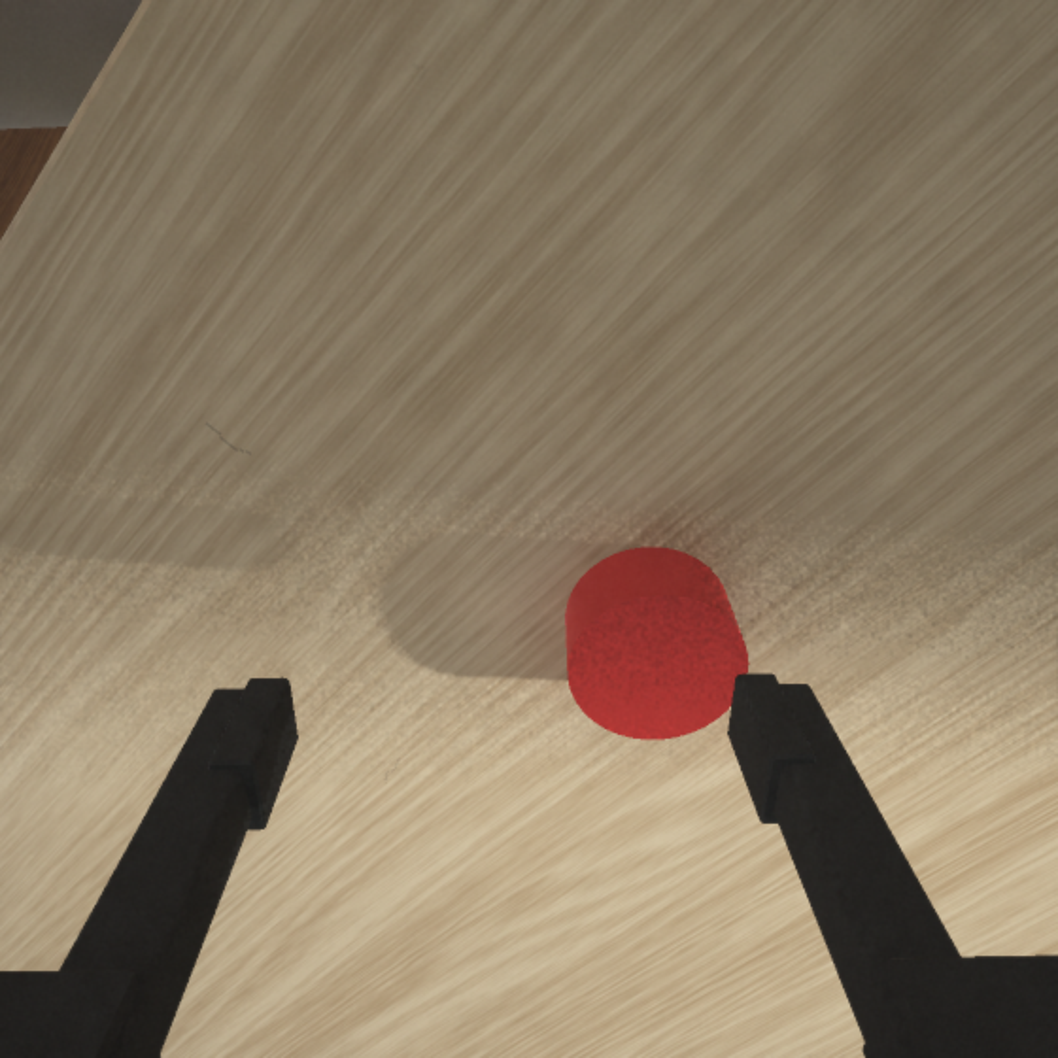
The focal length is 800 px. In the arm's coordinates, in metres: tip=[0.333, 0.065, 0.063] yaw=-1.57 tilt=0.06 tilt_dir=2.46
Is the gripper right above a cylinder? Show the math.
Cylinder: at (652, 645)
Going straight down, the gripper lands at: (520, 568)
Error right in the picture ≈ 0.030 m
Error up in the picture ≈ -0.006 m
Picture right, in the arm's axes = (cos(yaw), sin(yaw)) = (cos(-1.57), sin(-1.57)) = (0.001, -1.000)
Picture up, in the arm's axes = (-sin(yaw), cos(yaw)) = (1.000, 0.001)
Move = error right × picture right + error up × picture up = 0.030 × (0.001, -1.000) + (-0.006) × (1.000, 0.001) = (-0.006, -0.030) m
Target = tip + move = (0.333, 0.065) + (-0.006, -0.030) = (0.327, 0.035) m
Length of the move = √((-0.006)² + (-0.030)²) = 0.031 m
Lined up (within 0.02 m)? 0.031 ≥ 0.02, so no
